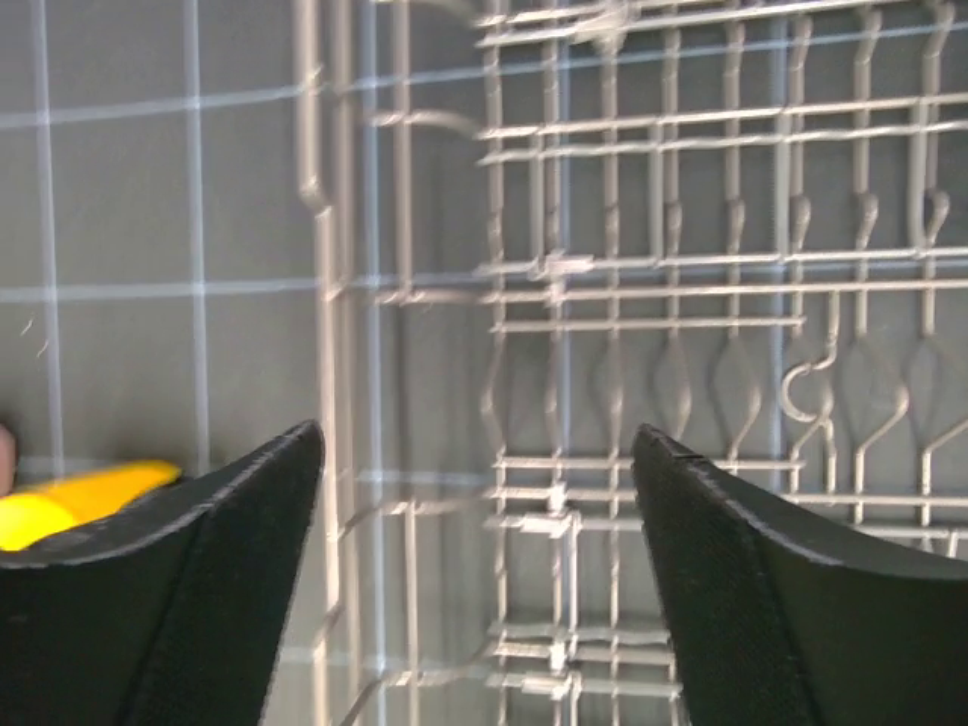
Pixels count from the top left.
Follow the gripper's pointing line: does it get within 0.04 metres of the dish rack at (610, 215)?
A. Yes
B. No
B

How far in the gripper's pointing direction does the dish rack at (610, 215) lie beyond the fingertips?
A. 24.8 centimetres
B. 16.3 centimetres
B

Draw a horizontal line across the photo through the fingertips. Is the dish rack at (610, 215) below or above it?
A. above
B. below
A

